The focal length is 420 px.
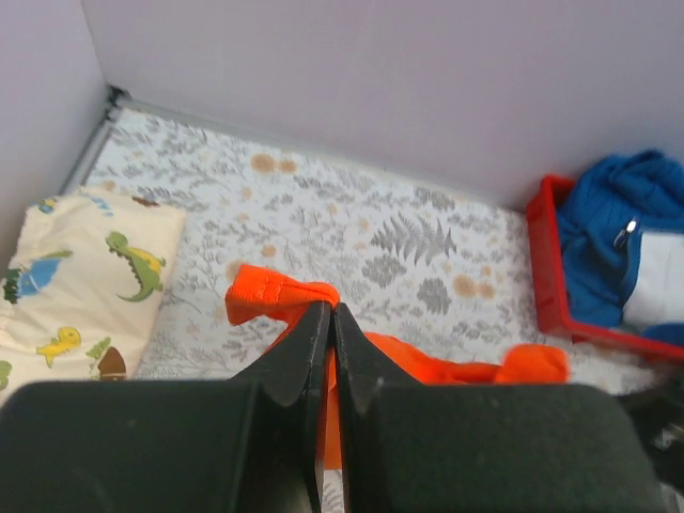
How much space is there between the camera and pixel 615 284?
26.58 inches

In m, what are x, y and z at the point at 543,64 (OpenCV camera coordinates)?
(0.285, -0.266, 0.564)

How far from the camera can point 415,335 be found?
62.5 cm

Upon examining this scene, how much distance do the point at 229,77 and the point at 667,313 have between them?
30.60 inches

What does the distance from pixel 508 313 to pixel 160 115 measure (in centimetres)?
65.6

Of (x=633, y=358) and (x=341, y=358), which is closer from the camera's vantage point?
(x=341, y=358)

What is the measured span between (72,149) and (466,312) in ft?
2.157

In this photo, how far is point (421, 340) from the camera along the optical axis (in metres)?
0.623

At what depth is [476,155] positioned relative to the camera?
717 millimetres

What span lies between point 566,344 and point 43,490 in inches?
30.69

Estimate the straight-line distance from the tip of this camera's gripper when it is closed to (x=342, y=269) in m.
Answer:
0.493

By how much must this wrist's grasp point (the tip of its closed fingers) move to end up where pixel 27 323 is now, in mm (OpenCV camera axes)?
(-330, 50, 298)

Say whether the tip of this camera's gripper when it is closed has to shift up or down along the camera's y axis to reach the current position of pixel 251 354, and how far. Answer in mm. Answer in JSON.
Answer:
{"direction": "down", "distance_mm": 106}

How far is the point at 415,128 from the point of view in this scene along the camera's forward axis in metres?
0.684

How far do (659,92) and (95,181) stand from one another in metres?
0.811

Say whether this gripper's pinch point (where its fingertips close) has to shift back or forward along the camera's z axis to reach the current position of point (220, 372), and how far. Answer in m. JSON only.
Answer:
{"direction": "forward", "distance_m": 0.383}

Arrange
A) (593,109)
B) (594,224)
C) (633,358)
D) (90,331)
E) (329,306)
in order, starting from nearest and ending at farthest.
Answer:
(329,306), (90,331), (593,109), (594,224), (633,358)

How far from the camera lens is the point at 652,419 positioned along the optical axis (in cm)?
30.8

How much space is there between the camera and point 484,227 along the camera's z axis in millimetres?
753

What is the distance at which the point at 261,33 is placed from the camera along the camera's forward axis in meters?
0.576

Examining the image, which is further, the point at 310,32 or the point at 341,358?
the point at 310,32

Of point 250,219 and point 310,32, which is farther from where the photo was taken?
point 250,219

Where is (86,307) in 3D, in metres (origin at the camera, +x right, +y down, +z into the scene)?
(-0.280, 0.053, 0.469)

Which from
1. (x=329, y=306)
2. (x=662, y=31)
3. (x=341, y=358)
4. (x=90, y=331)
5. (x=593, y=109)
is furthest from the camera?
(x=593, y=109)

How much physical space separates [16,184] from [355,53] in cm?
47.4

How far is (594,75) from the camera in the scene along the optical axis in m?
0.569

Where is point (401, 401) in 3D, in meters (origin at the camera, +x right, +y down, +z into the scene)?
(0.005, 0.011, 0.033)
